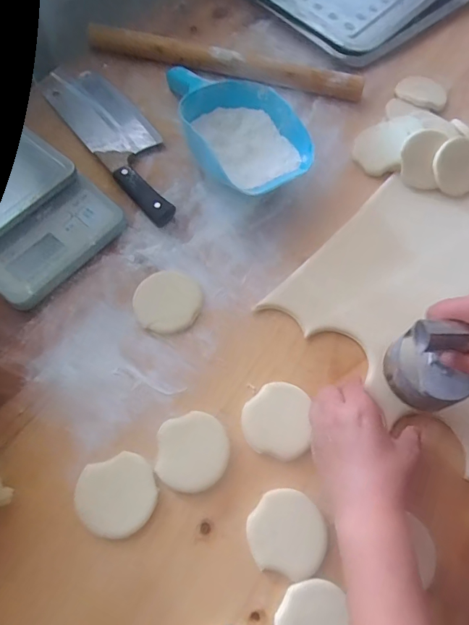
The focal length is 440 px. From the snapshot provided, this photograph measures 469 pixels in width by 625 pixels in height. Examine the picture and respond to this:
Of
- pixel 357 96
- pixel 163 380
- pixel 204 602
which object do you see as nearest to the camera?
pixel 204 602

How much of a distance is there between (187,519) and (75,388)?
17.0 cm

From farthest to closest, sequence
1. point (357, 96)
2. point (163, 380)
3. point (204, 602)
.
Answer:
point (357, 96) > point (163, 380) > point (204, 602)

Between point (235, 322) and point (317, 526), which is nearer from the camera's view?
point (317, 526)

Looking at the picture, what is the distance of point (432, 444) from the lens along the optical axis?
0.427 meters

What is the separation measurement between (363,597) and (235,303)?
0.294 meters

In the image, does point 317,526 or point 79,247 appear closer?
point 317,526

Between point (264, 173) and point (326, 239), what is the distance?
0.346ft

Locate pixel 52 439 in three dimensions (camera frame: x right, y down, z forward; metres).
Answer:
(-0.178, 0.124, 0.432)

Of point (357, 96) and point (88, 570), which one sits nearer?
point (88, 570)

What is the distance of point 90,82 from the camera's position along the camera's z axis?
0.635m

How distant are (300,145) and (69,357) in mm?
351

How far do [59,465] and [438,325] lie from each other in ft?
1.177

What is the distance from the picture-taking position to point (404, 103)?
0.589 metres

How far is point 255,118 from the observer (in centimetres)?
56.7

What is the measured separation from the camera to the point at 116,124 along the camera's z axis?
593mm

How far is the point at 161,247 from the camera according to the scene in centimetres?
52.0

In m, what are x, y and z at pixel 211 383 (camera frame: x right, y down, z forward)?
(-0.023, 0.073, 0.455)

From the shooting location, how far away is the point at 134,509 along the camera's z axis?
1.310 feet

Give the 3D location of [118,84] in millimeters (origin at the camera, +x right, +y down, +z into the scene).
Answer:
(-166, -325, 632)

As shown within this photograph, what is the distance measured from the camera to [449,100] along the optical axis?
2.020 feet

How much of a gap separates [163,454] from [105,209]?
28.3cm

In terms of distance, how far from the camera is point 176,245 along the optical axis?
20.49 inches
